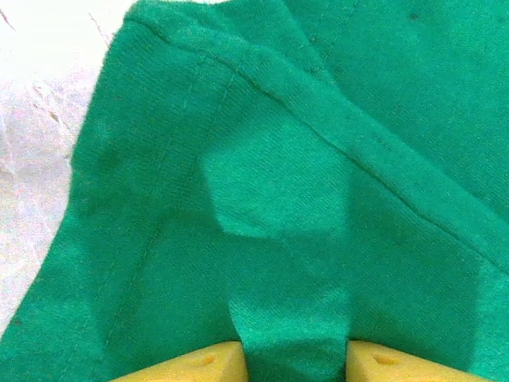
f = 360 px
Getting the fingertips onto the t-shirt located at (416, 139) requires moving 3.0 cm to the right, 5.2 cm up and 1.9 cm forward.
